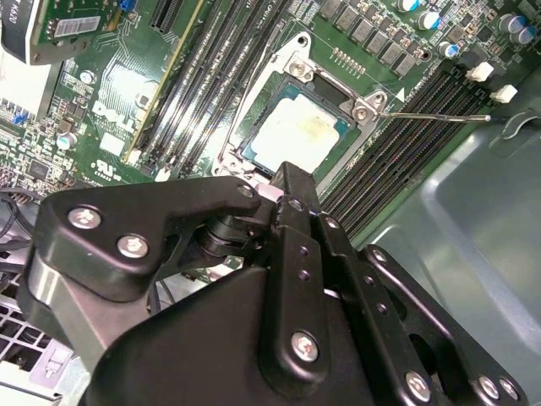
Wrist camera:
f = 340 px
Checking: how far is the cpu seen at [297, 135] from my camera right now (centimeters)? 20.3cm
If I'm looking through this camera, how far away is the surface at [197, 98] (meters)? 0.198m
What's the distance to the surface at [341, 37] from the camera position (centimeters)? 18.2cm
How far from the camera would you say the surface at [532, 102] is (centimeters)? 18.2cm
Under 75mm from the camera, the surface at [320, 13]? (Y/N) N
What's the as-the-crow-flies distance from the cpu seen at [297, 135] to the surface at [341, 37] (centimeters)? 5.9cm
